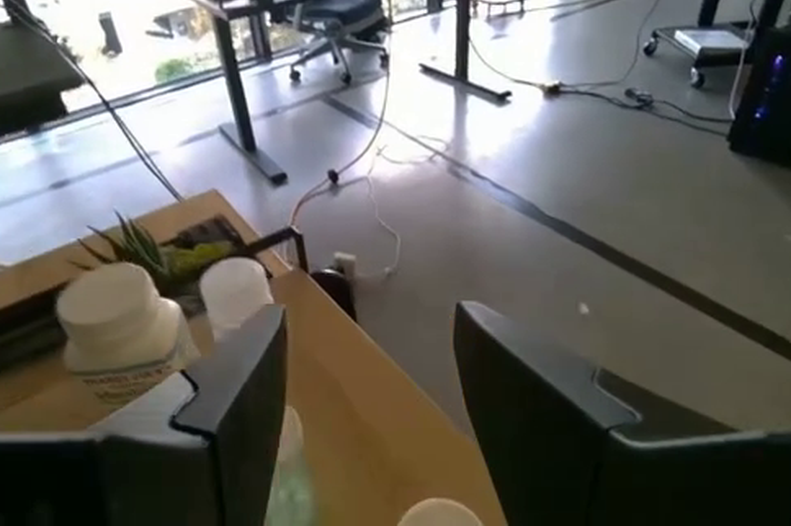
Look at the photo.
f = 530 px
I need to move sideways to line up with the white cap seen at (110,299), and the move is 0.10 m left.
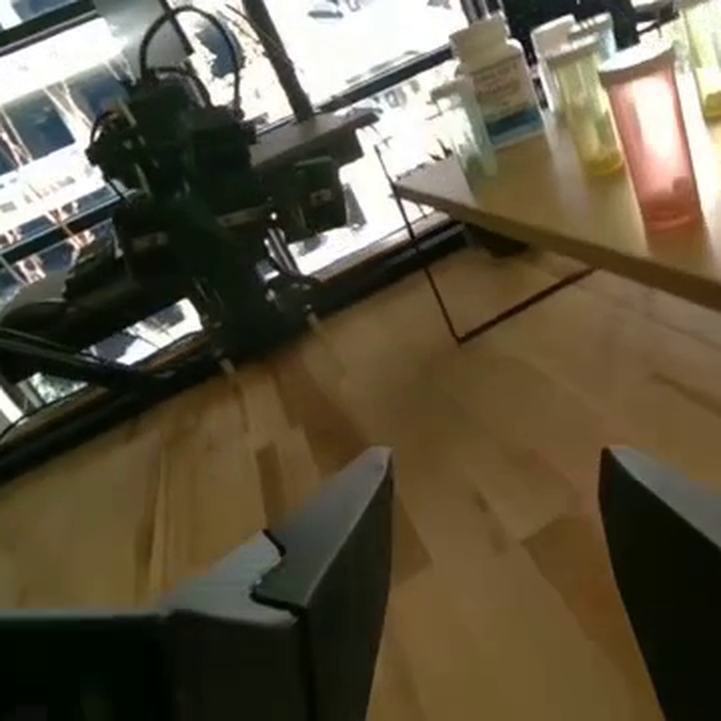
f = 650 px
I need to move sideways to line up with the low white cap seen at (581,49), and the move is 0.06 m right.
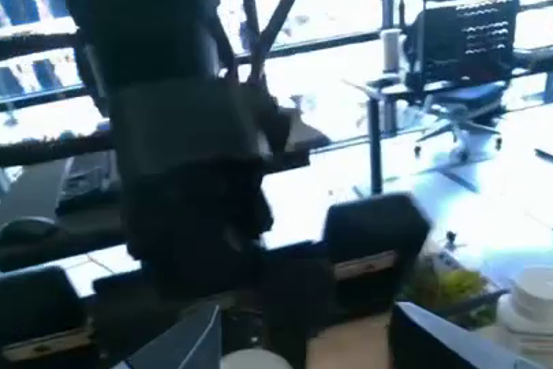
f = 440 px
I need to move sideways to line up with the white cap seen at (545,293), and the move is 0.16 m right.
